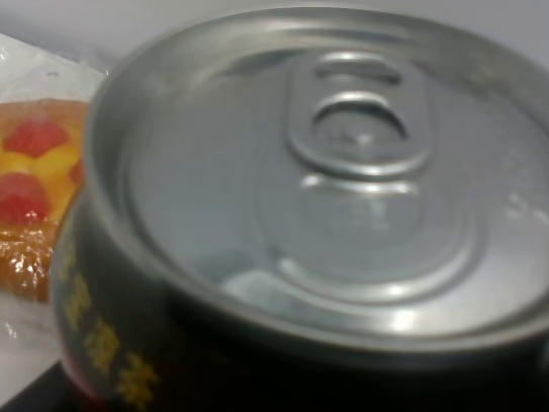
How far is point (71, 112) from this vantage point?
194 millimetres

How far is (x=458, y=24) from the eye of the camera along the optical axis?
0.212 m

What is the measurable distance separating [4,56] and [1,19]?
0.027 metres

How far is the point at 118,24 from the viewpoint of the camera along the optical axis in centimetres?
26.7

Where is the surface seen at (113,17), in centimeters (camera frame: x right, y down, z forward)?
(-6.9, -8.0, 26.6)

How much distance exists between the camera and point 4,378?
0.535ft

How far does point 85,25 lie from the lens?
27.4 centimetres

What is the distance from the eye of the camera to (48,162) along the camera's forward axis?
17.4 cm

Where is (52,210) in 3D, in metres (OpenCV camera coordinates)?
(-0.060, 0.001, 0.165)

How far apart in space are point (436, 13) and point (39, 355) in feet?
0.547

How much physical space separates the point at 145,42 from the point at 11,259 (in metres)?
0.135

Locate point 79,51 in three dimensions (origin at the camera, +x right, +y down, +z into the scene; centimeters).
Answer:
(-8.9, -7.0, 28.3)

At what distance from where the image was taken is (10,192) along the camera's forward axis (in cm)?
16.6

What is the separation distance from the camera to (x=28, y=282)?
0.537 ft

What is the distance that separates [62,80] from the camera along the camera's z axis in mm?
262
